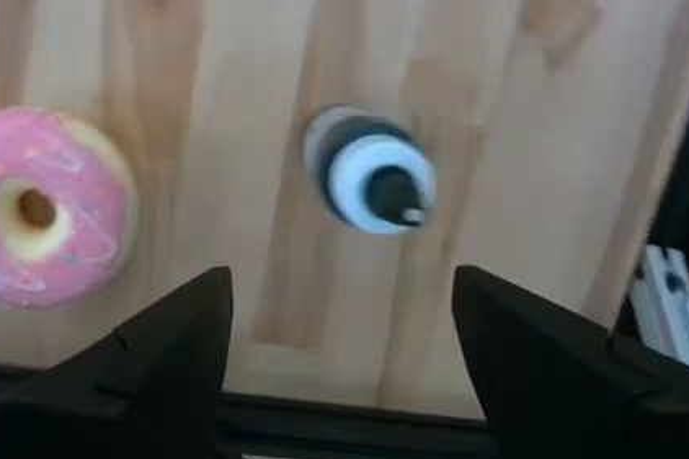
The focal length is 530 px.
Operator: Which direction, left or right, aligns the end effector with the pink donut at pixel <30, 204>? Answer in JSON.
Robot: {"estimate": "left"}
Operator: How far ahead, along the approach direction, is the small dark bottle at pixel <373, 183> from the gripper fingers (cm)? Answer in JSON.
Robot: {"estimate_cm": 3.9}
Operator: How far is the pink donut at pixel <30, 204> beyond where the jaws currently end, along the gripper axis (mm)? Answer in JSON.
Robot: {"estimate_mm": 105}
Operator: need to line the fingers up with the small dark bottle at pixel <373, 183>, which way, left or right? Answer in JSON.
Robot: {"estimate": "right"}
